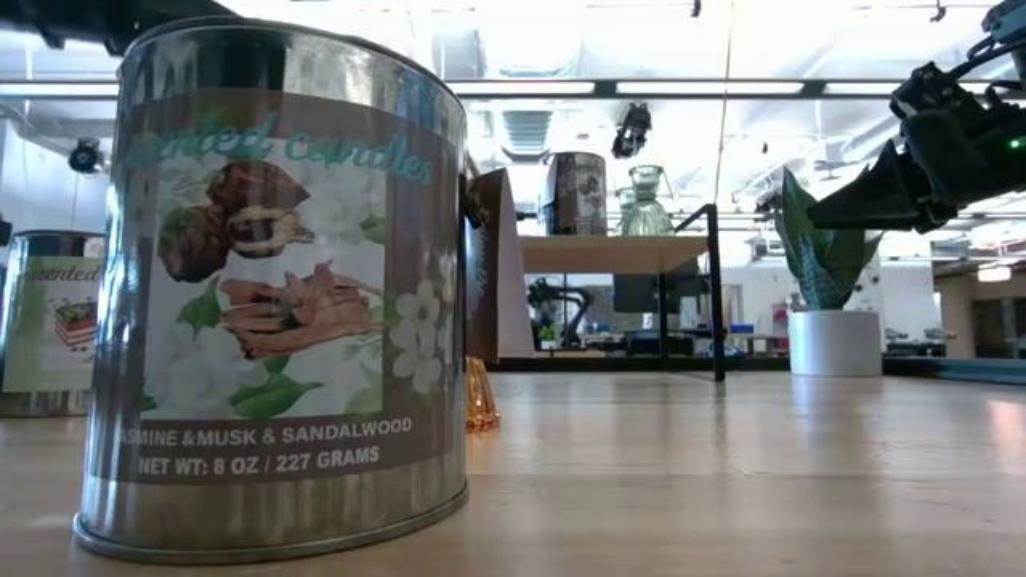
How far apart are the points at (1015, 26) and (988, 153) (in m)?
0.09
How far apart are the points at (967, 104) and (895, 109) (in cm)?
6.4
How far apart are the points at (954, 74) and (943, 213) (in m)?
0.13
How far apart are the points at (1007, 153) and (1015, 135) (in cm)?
1.3
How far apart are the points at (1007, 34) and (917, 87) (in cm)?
6.5
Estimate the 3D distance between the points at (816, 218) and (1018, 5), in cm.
18.6
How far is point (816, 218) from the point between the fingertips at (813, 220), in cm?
3.1
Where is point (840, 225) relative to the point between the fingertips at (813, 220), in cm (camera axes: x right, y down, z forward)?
3.1, 0.3, 1.0
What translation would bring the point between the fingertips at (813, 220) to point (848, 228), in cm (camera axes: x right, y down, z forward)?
3.6, 0.6, 0.7
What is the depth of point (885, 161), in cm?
39.6
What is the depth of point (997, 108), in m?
0.38
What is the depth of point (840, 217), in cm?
42.3
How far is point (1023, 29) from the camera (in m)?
0.37
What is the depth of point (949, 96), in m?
0.38
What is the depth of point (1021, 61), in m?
0.38
